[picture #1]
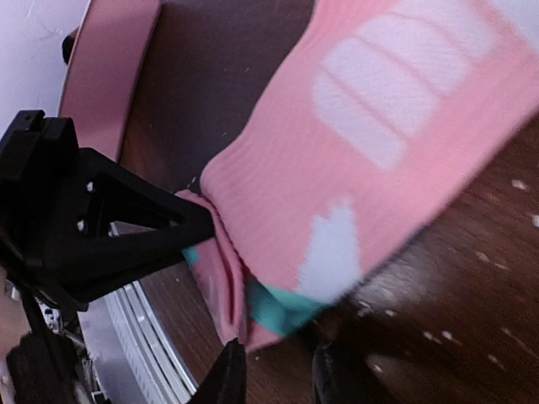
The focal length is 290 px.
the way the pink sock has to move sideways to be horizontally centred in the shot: left.
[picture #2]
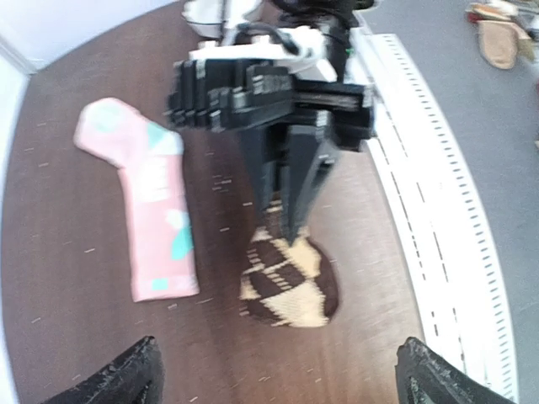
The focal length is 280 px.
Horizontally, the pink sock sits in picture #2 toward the left.
